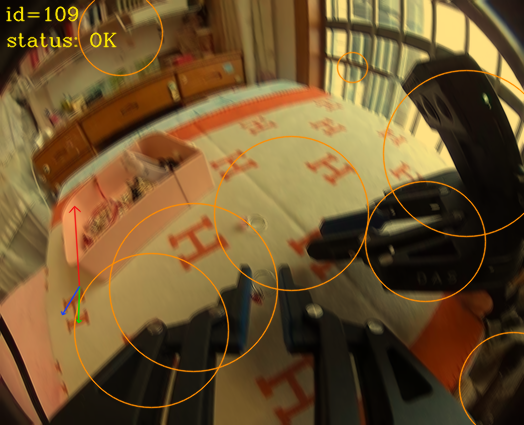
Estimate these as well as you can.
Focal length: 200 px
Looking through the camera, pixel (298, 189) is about 8.2 in away.
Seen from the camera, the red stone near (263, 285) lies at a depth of 6.0 in.
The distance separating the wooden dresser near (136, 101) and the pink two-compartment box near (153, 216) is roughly 33.3 in.
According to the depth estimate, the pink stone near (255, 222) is 7.4 in from the camera.
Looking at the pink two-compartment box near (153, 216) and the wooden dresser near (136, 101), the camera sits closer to the pink two-compartment box.
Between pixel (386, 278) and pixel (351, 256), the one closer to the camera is pixel (386, 278).
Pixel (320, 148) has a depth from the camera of 9.9 in.
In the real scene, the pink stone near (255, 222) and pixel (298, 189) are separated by 2.4 in, point to point.
